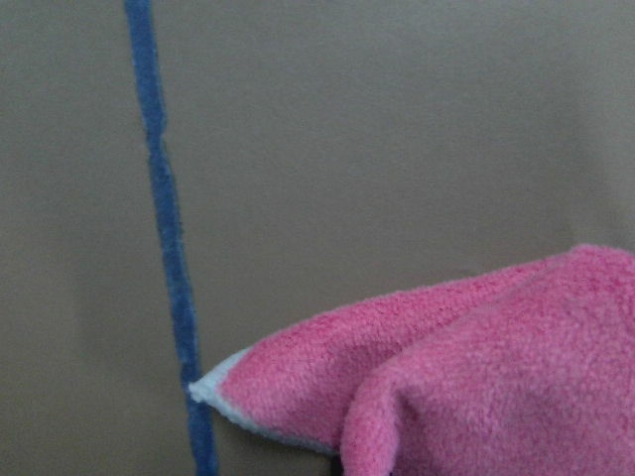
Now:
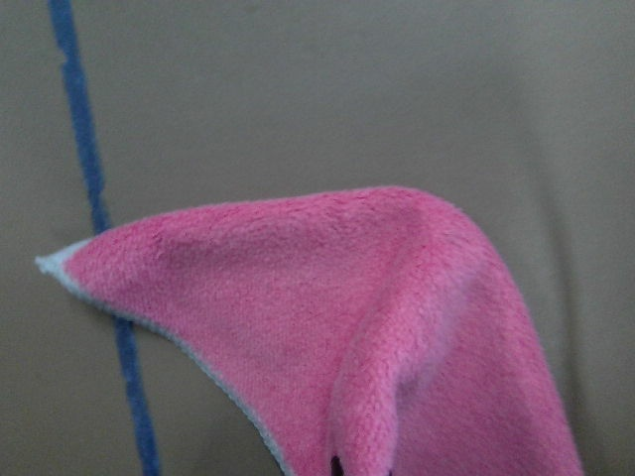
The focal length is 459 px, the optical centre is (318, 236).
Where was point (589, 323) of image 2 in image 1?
out of view
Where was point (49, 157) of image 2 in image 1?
[102, 90]
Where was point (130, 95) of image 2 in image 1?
[205, 19]
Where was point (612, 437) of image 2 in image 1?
out of view
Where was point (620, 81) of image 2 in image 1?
out of view
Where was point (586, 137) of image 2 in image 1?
out of view
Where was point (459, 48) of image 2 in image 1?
out of view
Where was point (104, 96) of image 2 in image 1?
[174, 19]
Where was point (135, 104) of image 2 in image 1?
[210, 30]
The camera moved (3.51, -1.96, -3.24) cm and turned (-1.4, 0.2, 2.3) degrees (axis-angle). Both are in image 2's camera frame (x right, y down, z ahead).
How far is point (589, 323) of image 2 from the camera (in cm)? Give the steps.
Same point in image 1: out of view, so can't triangulate
Depth by eye ≈ 18.7 cm
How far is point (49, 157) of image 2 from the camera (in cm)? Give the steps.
Same point in image 1: (102, 90)
Lens distortion: small
With the camera's turn undone = (102, 90) rotated by (1.4, -0.2, -2.3) degrees = (92, 86)
Shift in y = 86 − 157 = -71 px
Pixels from centre = 86 − 236 = -150 px
Depth = (focal length × move down − pixels from centre × move ahead) / shift = (459 × (-1.96) − (-150) × (-3.24)) / (-71) = (-899.64 − 486) / (-71) = -1385.64 / (-71) = 19.5 cm
